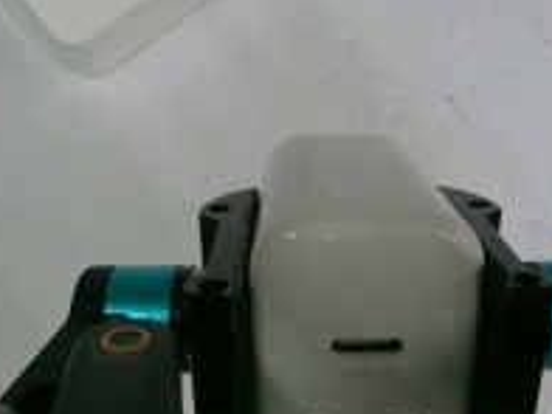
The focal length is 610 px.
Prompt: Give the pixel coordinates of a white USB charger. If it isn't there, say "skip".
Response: (361, 356)

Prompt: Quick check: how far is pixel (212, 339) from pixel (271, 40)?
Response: Approx. 0.176 m

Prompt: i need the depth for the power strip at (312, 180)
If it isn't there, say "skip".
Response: skip

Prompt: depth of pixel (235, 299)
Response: Approx. 0.080 m

